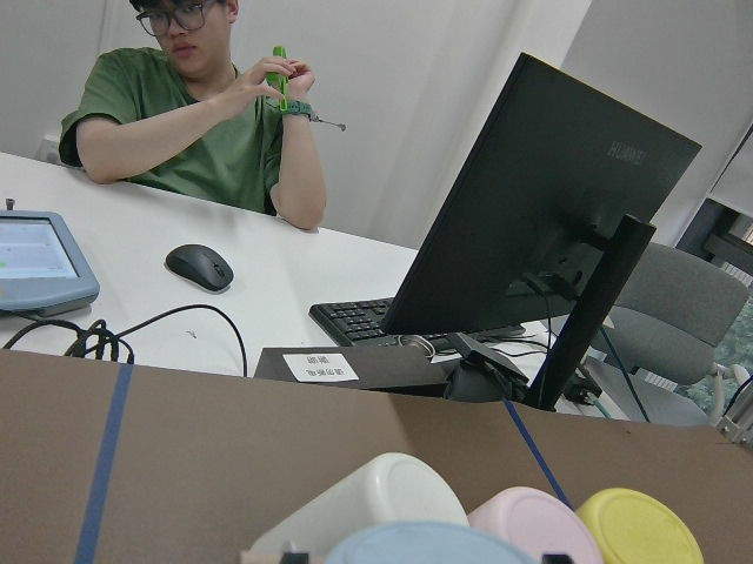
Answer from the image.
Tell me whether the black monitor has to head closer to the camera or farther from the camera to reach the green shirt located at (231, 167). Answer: farther
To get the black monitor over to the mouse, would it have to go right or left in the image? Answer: left
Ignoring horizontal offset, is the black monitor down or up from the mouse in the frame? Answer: up
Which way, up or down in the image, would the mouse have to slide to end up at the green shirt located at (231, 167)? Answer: up
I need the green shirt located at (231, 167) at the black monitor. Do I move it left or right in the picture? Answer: right
